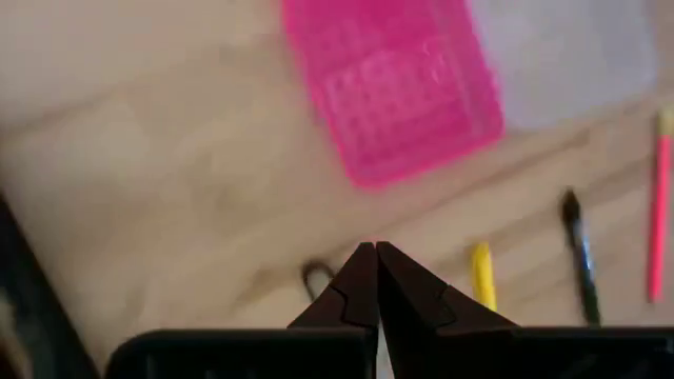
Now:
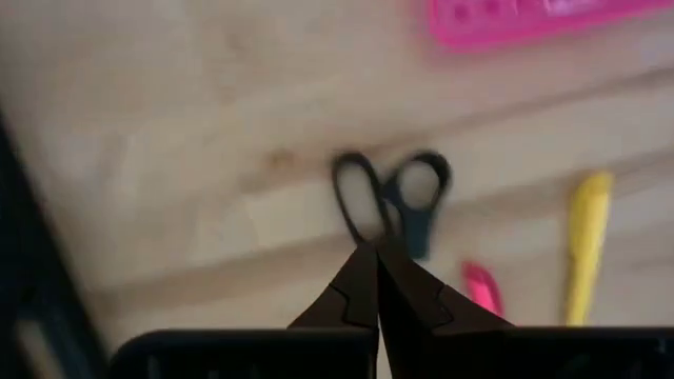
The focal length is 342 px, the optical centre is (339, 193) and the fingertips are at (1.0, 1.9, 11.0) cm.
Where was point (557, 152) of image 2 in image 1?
[451, 233]
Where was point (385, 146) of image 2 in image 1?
[336, 252]
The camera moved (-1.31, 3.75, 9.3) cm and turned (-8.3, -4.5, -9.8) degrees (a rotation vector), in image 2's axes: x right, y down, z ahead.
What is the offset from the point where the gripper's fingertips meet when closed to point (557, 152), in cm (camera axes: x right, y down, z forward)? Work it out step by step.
In image 1: (451, 233)
Lens distortion: small
Corrected for the turn = (451, 233) rotated by (8.3, 4.5, 9.8) degrees = (476, 205)
Parallax in x = 476 − 557 = -81 px
Pixels from centre = 476 − 339 = 137 px
Depth = (focal length × move right − pixels from centre × move ahead) / parallax = (342 × (-1.31) − 137 × 9.3) / (-81) = (-448.02 − 1274.1) / (-81) = -1722.12 / (-81) = 21.3 cm
Right of the camera ≈ 13.8 cm
Down from the camera ≈ -2.6 cm
From the fingertips = (right, down, depth) − fingertips = (13.8, -2.6, 21.3) − (1.0, 1.9, 11.0) = (12.8, -4.5, 10.3) cm
Would closing now pinch that exact spot? no
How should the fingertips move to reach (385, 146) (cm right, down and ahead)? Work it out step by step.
In image 1: (336, 252)
Lens distortion: small
Corrected for the turn = (336, 252) rotated by (8.3, 4.5, 9.8) degrees = (357, 203)
Parallax in y = 203 − 146 = 57 px
Pixels from centre = 203 − 193 = 10 px
Depth = (focal length × move down − pixels from centre × move ahead) / parallax = (342 × 3.75 − 10 × 9.3) / 57 = (1282.5 − 93) / 57 = 1189.5 / 57 = 20.9 cm
Right of the camera = (x − centre x) × depth / focal length = (385 − 339) × 20.9 / 342 = 2.8 cm
Down from the camera = (y − centre y) × depth / focal length = (146 − 193) × 20.9 / 342 = -2.9 cm
From the fingertips = (right, down, depth) − fingertips = (2.8, -2.9, 20.9) − (1.0, 1.9, 11.0) = (1.8, -4.8, 9.9) cm
Would closing now pinch that exact spot? no
